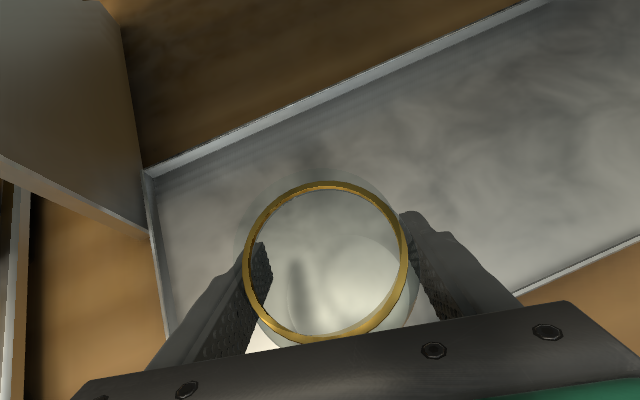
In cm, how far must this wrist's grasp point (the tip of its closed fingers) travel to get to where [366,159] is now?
11.4

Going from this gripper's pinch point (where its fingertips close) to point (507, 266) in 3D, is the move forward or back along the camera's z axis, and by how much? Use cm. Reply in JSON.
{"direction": "forward", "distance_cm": 3.8}

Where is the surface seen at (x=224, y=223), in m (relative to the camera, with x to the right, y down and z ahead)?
(-0.080, 0.020, 0.274)

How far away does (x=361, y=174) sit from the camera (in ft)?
0.886

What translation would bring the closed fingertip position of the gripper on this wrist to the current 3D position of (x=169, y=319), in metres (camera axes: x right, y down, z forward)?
(-0.117, 0.060, 0.052)

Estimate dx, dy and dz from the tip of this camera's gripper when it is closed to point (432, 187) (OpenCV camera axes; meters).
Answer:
(0.080, -0.036, 0.071)

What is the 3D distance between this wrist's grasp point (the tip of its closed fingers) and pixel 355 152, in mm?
120

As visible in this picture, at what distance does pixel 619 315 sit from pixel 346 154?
0.696 ft

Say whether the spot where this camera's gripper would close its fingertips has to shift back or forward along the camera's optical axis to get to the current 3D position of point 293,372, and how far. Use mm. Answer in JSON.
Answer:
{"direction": "back", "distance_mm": 119}

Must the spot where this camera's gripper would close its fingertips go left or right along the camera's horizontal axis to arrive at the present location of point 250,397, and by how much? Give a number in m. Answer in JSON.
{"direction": "left", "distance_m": 0.021}

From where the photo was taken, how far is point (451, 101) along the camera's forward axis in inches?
11.20

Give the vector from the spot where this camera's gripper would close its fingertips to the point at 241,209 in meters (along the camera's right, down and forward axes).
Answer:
(-0.074, -0.018, 0.093)

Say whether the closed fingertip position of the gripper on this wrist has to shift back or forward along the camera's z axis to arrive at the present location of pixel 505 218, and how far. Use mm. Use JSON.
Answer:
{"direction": "forward", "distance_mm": 51}

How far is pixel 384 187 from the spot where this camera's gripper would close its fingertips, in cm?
9.7

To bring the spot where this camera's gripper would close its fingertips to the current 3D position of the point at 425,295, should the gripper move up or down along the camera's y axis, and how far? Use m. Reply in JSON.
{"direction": "down", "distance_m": 0.039}

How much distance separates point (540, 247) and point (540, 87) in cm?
14.2

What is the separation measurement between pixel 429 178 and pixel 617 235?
12.6cm

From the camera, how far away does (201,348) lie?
0.328 ft

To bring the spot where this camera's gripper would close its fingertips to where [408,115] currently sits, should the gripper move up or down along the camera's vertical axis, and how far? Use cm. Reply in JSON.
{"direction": "up", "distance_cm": 10.1}

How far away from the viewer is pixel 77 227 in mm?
304
